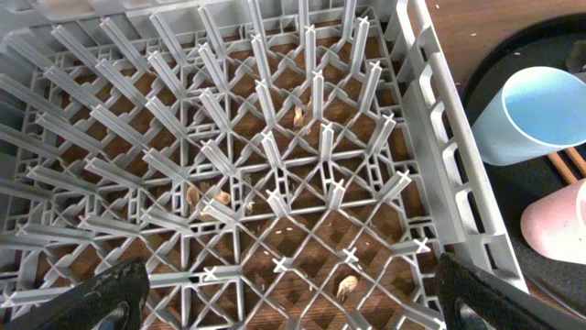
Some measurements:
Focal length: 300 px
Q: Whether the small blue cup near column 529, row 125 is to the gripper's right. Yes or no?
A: Yes.
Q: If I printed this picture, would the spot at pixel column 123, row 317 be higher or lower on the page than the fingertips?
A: Lower.
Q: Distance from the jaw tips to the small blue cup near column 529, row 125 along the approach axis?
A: 21.7 cm.
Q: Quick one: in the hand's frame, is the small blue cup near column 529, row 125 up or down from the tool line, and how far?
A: Down by 2.2 cm.
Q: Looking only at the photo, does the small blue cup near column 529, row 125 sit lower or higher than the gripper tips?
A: Higher.
